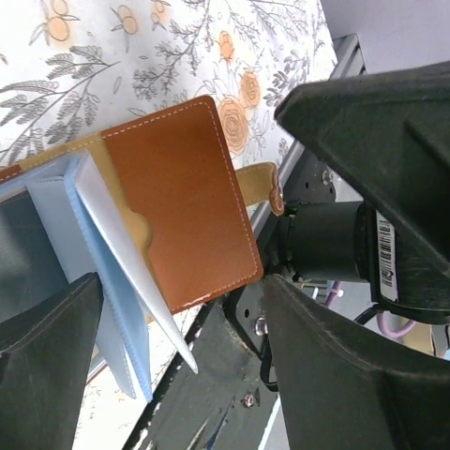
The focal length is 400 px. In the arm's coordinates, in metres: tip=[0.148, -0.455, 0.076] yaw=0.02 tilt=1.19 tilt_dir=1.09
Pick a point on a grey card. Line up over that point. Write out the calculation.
Grey card: pixel (1, 246)
Spot straight below the gripper: (153, 278)
Gap right in the image ≈ -0.047 m
Gap up in the image ≈ 0.012 m
Image right, in the arm's axes = (cos(yaw), sin(yaw)) = (cos(0.02), sin(0.02)) = (1.000, 0.020)
Image up, in the arm's axes = (-sin(yaw), cos(yaw)) = (-0.020, 1.000)
Move = gap right × image right + gap up × image up = -0.047 × (1.000, 0.020) + 0.012 × (-0.020, 1.000) = (-0.047, 0.011) m
New position = tip + move = (0.148, -0.455) + (-0.047, 0.011) = (0.101, -0.444) m
Distance to move = √((-0.047)² + 0.011²) = 0.048 m
Already lined up (within 0.02 m)? 0.048 ≥ 0.02, so no
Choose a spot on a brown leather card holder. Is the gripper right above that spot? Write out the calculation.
Brown leather card holder: pixel (184, 198)
Spot straight below the gripper: (153, 278)
Gap right in the image ≈ 0.036 m
Gap up in the image ≈ 0.038 m
Image right, in the arm's axes = (cos(yaw), sin(yaw)) = (cos(0.02), sin(0.02)) = (1.000, 0.020)
Image up, in the arm's axes = (-sin(yaw), cos(yaw)) = (-0.020, 1.000)
Move = gap right × image right + gap up × image up = 0.036 × (1.000, 0.020) + 0.038 × (-0.020, 1.000) = (0.035, 0.039) m
New position = tip + move = (0.148, -0.455) + (0.035, 0.039) = (0.183, -0.416) m
Distance to move = √(0.035² + 0.039²) = 0.052 m
Lined up (within 0.02 m)? 0.052 ≥ 0.02, so no
